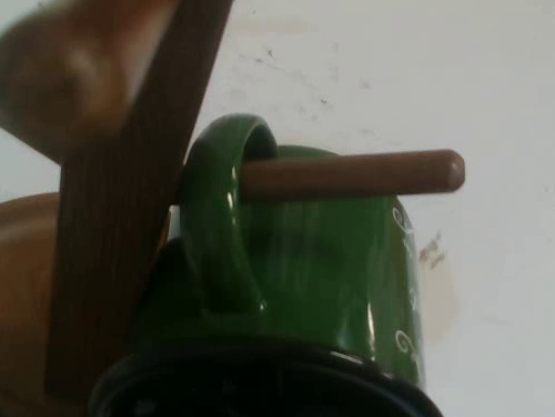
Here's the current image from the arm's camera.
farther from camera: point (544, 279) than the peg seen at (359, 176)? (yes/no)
Yes

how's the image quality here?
It's a bit soft and dim, with the wooden part at the upper left noticeably blurred.

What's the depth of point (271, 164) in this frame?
14.5 centimeters

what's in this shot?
A green mug hangs by its handle from a wooden peg on a brown wooden stand, in front of a pale, marked surface.

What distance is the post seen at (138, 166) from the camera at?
13.3 centimeters

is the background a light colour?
Yes, it's off-white.

